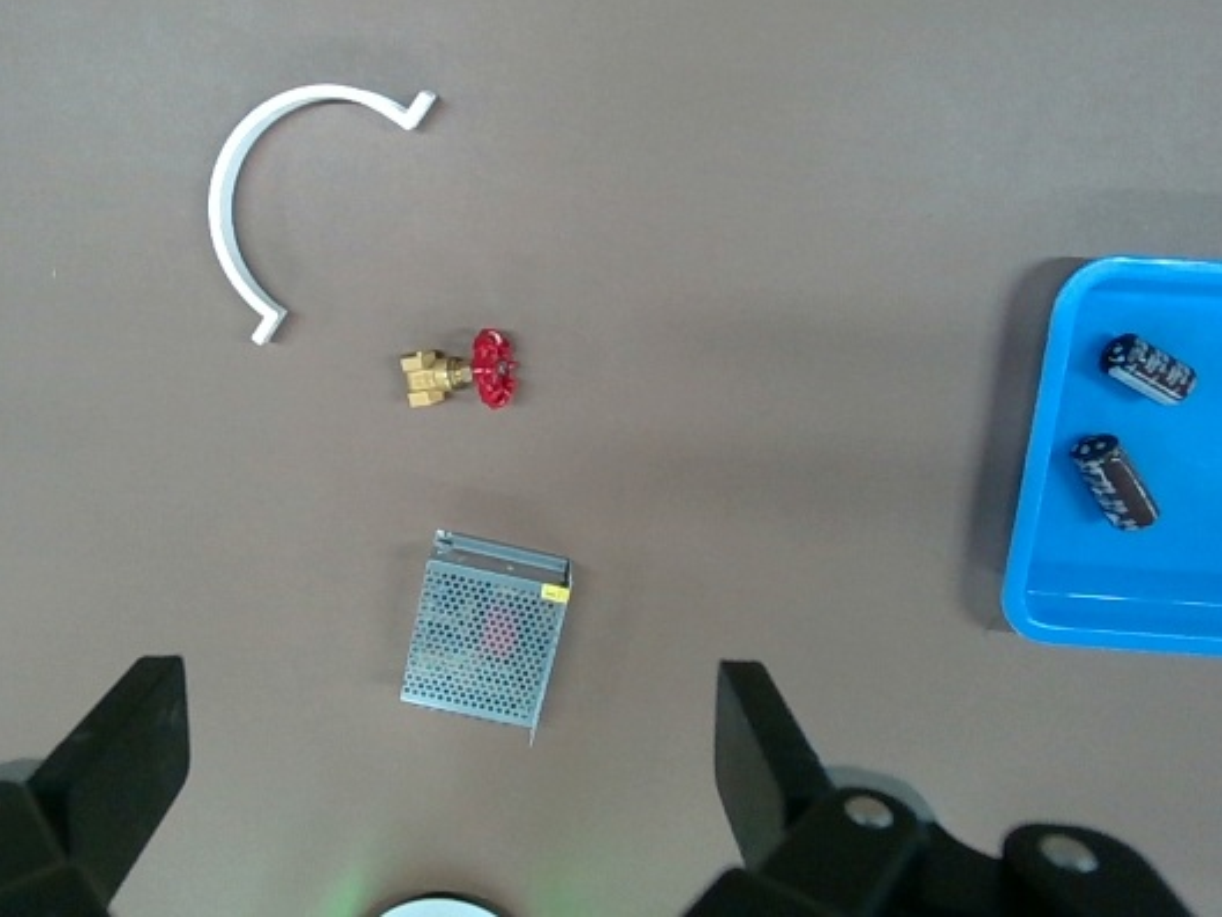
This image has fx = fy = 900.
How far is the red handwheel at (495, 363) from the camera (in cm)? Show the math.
Physical size ~ 4.9 cm
Edges: (495, 332), (495, 408)
Apparent size = 408 - 332 = 76 px
Distance = focal length * physical size / apparent size = 900 * 4.9 / 76 = 58.0 cm
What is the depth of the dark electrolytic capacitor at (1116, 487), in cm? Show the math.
Physical size ~ 6.8 cm
Edges: (1088, 437), (1139, 528)
Apparent size = sqrt((1139 - 1088)**2 + (528 - 437)**2) = 104 px
Distance = focal length * physical size / apparent size = 900 * 6.8 / 104 = 58.8 cm
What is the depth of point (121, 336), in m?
0.621
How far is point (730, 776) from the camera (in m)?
0.138
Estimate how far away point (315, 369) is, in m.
0.620
